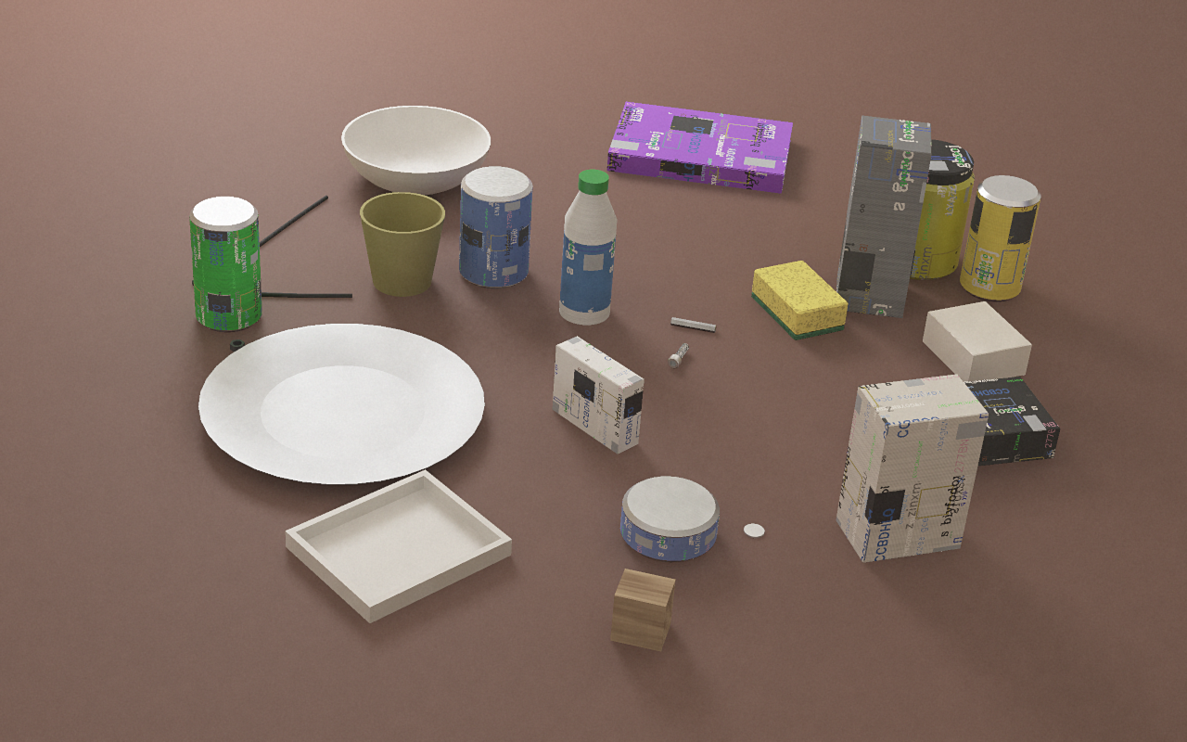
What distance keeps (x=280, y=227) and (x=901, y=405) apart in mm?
785

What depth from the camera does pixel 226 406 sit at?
1.778 meters

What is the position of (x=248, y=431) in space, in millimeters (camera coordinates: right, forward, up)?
(-317, 1751, -56)

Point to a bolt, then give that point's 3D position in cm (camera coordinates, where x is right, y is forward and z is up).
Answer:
(678, 356), at (8.4, 189.8, 1.4)

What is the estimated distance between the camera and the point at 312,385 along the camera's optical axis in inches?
72.06

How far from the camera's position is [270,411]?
179.0cm

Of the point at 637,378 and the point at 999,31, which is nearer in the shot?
the point at 637,378

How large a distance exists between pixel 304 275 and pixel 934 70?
0.976 metres

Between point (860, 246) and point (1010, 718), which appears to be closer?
point (1010, 718)

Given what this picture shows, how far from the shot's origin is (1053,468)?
5.898 feet

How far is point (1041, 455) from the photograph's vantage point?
1806mm

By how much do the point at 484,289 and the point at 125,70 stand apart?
67.6 centimetres

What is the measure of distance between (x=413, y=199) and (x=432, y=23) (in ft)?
2.107

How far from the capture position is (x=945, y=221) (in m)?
2.033

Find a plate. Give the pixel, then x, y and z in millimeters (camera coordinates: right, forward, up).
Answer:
(341, 403), at (-238, 1808, -31)

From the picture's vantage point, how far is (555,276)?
2036 millimetres

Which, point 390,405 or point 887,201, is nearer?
point 390,405

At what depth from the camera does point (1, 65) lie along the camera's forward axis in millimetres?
2383

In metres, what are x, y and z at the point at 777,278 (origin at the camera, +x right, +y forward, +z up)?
(0.192, 1.994, 0.096)
